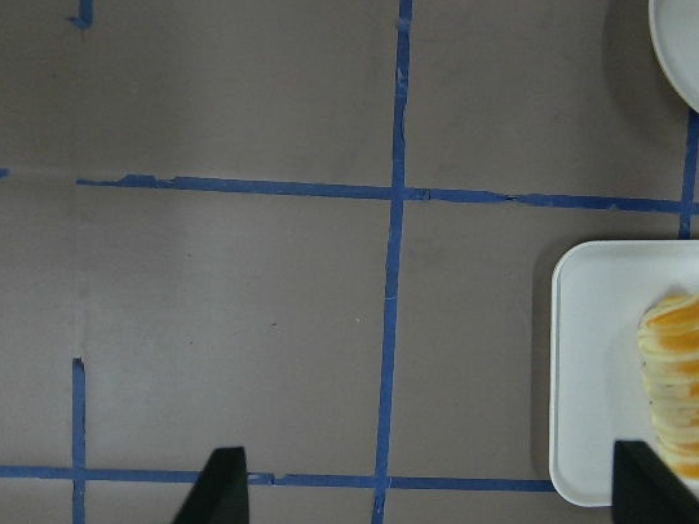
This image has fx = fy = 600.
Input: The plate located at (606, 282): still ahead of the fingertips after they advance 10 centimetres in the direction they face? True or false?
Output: true
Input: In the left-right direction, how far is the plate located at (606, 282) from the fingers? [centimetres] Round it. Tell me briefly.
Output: About 17 centimetres to the right, I think.
